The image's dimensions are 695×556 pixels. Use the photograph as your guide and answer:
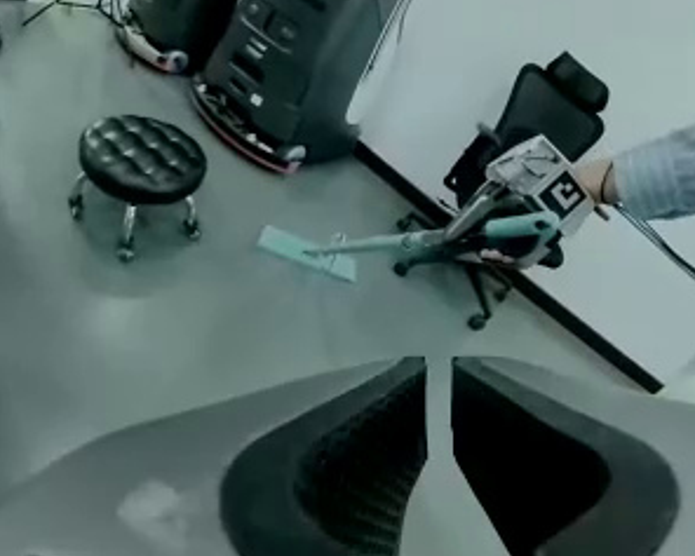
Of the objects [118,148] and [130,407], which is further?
[118,148]

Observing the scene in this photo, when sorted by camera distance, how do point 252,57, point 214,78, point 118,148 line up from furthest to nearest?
1. point 214,78
2. point 252,57
3. point 118,148

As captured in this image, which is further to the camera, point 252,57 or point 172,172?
point 252,57

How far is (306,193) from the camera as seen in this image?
1.555 meters

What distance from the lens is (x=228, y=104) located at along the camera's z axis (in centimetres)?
140.8

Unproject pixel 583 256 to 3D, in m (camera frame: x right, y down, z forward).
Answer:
(1.234, -0.062, 1.622)

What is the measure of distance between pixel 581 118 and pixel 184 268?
171.7 centimetres

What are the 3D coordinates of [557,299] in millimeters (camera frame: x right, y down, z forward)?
(1153, 165, 1785)

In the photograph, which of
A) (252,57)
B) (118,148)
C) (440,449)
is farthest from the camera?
(252,57)

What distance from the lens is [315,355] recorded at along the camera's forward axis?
1.031 m

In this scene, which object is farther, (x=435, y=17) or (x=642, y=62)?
(x=435, y=17)

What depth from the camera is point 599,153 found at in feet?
4.481

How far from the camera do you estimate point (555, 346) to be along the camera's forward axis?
164.6 cm

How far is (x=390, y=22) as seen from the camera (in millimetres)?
1298

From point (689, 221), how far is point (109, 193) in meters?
2.331

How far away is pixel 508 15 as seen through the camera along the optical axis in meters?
1.273

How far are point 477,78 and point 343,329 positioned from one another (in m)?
1.359

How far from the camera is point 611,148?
1329 mm

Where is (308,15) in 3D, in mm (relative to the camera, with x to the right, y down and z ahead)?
(-192, -962, 1110)

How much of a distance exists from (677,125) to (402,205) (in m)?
1.513

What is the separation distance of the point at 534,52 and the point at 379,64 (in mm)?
778

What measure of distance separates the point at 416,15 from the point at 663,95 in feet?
4.407

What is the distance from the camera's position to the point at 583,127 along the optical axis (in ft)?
4.316
